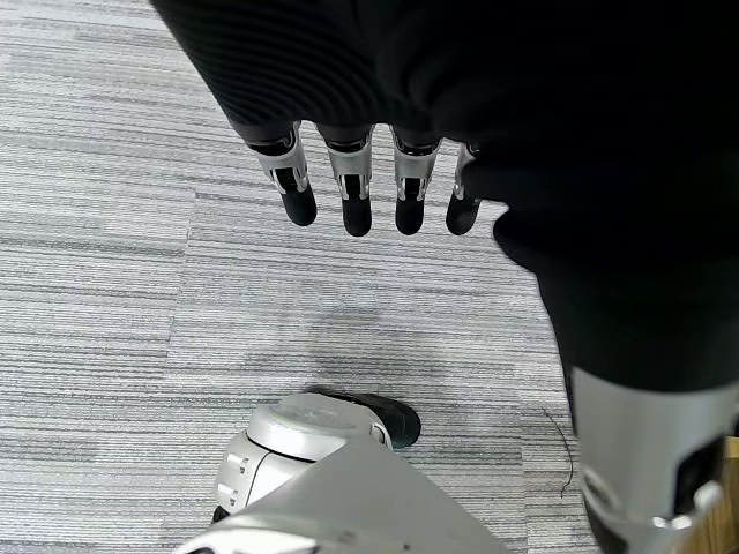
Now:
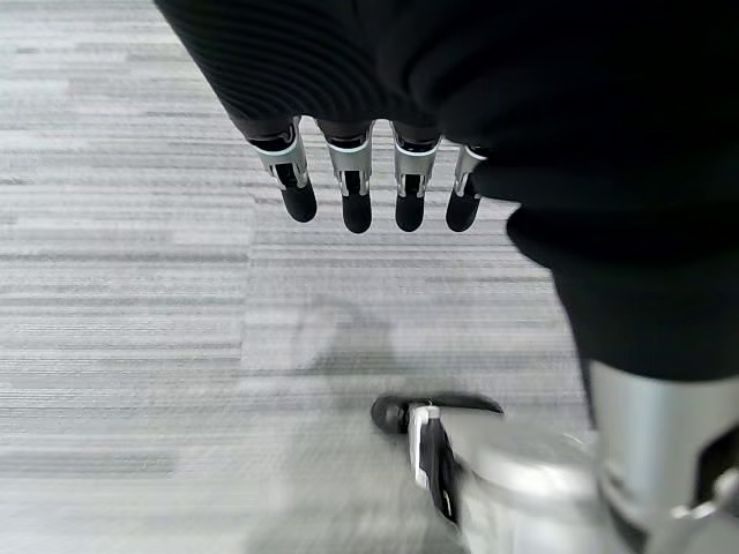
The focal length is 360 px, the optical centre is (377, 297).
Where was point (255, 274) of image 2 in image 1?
[189, 270]
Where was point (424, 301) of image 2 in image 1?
[357, 307]
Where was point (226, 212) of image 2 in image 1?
[165, 205]
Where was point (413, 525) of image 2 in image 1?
hidden
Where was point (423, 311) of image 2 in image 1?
[355, 316]
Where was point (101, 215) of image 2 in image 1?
[33, 198]
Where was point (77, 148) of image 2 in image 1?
[15, 127]
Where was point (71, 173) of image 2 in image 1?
[5, 153]
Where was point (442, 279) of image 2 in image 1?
[377, 287]
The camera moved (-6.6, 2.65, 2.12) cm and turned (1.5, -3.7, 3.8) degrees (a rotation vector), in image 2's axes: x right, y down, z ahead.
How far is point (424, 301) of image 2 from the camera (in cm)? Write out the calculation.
Match in image 1: (357, 307)
Lens distortion: small
Corrected for the turn = (357, 307) rotated by (-1.5, 3.7, -3.8) degrees = (381, 317)
Shift in x = 381 - 424 = -43 px
Pixels from centre = 381 - 377 = 4 px
Depth = (focal length * move right - pixels from centre * move ahead) / shift = (360 * (-6.6) - 4 * 2.12) / (-43) = (-2376 - 8.48) / (-43) = -2384.48 / (-43) = 55.5 cm
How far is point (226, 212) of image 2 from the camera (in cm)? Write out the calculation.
Match in image 1: (165, 205)
Lens distortion: small
Corrected for the turn = (165, 205) rotated by (-1.5, 3.7, -3.8) degrees = (191, 231)
Shift in x = 191 - 226 = -35 px
Pixels from centre = 191 - 377 = -186 px
Depth = (focal length * move right - pixels from centre * move ahead) / shift = (360 * (-6.6) - (-186) * 2.12) / (-35) = (-2376 - (-394.32)) / (-35) = -1981.68 / (-35) = 56.6 cm
